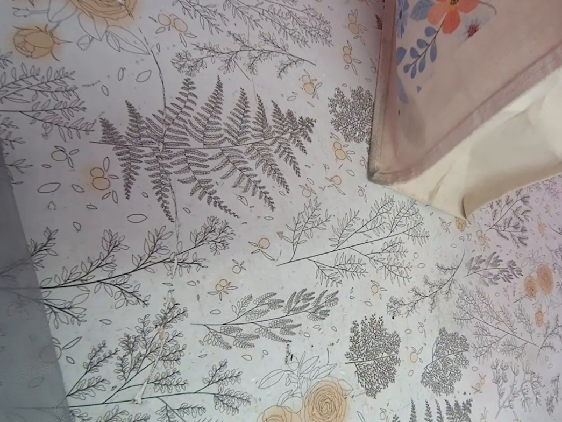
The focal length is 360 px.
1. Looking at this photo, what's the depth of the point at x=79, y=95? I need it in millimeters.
Roughly 261 millimeters.
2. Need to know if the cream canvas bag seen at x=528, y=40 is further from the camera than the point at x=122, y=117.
No.
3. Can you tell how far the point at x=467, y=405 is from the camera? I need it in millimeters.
Roughly 315 millimeters.
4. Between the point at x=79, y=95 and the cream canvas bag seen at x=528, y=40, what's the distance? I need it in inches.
Roughly 11.1 inches.
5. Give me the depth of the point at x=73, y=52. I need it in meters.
Roughly 0.266 meters.
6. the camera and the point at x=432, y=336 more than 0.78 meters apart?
No.
